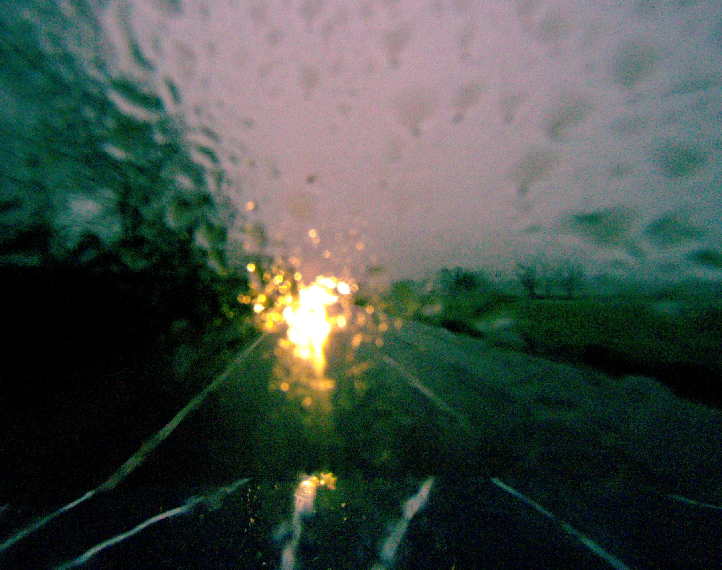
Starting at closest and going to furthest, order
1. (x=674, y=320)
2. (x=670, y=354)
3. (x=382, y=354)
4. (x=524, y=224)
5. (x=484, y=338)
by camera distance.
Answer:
(x=524, y=224), (x=382, y=354), (x=484, y=338), (x=670, y=354), (x=674, y=320)

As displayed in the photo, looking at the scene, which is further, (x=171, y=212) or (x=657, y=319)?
(x=657, y=319)

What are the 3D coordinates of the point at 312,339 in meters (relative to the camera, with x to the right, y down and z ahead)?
(-1.74, 1.83, 12.11)

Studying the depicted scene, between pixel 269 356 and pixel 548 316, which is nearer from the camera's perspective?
pixel 269 356

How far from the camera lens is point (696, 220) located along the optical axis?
6.89 feet

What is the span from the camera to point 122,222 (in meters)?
19.3

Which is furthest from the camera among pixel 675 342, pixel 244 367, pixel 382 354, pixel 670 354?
pixel 675 342

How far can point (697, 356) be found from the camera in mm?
18138

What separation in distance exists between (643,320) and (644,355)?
24.5 meters

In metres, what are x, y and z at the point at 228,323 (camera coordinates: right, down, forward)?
(-8.23, 2.34, 21.13)

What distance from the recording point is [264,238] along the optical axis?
62.5 meters

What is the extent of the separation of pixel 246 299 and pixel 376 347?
25.8 meters

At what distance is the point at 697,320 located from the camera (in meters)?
38.7

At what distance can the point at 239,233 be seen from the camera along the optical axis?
60.8 meters

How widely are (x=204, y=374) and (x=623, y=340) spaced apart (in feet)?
79.3

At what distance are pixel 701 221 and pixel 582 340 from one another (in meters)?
23.7

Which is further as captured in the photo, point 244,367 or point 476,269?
point 244,367

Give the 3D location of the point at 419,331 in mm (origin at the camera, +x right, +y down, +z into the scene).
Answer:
(2143, 1849, 14772)

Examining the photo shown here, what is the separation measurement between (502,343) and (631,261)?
35.2 feet

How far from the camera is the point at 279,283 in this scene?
76.2 metres

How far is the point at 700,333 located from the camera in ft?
90.9

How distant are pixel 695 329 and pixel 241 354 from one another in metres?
33.9

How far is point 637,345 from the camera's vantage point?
21.4m
